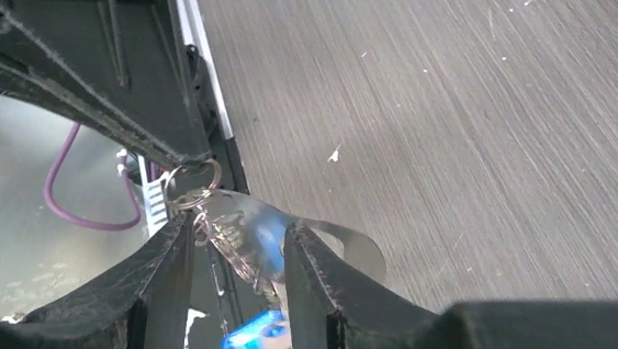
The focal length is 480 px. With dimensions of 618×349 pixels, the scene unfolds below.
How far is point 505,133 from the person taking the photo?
464mm

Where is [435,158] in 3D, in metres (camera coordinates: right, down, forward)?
(0.119, -0.015, 0.473)

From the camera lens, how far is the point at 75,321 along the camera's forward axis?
6.7cm

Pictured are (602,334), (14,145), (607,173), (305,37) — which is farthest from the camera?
(14,145)

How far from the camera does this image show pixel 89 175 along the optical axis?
0.584 meters

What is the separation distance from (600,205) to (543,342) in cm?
44.7

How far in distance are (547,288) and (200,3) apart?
519 millimetres

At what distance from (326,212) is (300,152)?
0.074m

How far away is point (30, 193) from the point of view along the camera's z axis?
60.0 cm

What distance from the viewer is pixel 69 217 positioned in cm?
56.3

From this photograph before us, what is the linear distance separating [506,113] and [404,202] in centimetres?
12.6

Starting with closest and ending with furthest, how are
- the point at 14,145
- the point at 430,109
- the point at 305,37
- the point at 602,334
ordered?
1. the point at 602,334
2. the point at 430,109
3. the point at 305,37
4. the point at 14,145

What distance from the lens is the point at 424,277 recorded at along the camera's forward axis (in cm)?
44.0

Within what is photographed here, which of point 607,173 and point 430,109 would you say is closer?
point 607,173

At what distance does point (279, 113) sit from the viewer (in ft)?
1.764

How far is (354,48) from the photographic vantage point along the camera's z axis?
53.9 cm

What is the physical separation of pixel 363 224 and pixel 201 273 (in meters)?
0.177

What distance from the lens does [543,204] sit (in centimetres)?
43.5

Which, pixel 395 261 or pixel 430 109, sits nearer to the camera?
pixel 395 261

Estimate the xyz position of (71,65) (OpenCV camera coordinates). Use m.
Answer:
(-0.078, -0.036, 0.148)

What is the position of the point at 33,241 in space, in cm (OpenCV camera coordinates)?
(-35.6, 8.8, 57.2)

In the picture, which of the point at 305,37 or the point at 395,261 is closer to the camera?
the point at 395,261

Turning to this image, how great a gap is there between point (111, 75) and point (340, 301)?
11.7 centimetres
